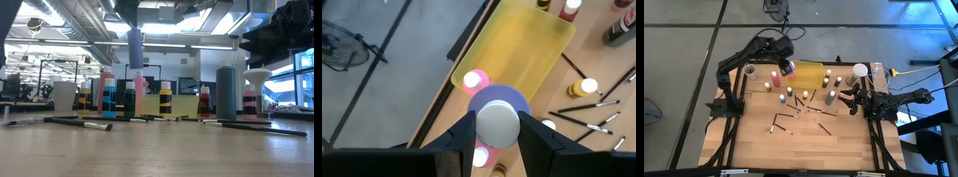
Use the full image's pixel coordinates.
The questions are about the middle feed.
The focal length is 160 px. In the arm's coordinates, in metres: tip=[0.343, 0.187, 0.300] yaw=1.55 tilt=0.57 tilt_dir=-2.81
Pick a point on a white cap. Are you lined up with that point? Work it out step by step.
White cap: pixel (497, 122)
Spot straight below the gripper: (495, 117)
Gap right in the image ≈ 0.003 m
Gap up in the image ≈ -0.003 m
Image right, in the arm's axes = (cos(yaw), sin(yaw)) = (cos(1.55), sin(1.55)) = (0.021, 1.000)
Image up, in the arm's axes = (-sin(yaw), cos(yaw)) = (-1.000, 0.021)
Move = gap right × image right + gap up × image up = 0.003 × (0.021, 1.000) + (-0.003) × (-1.000, 0.021) = (0.003, 0.003) m
Goal = tip + move = (0.343, 0.187) + (0.003, 0.003) = (0.346, 0.190) m
Distance to move = √(0.003² + 0.003²) = 0.004 m
Lined up (within 0.02 m)? 0.004 < 0.02, so yes
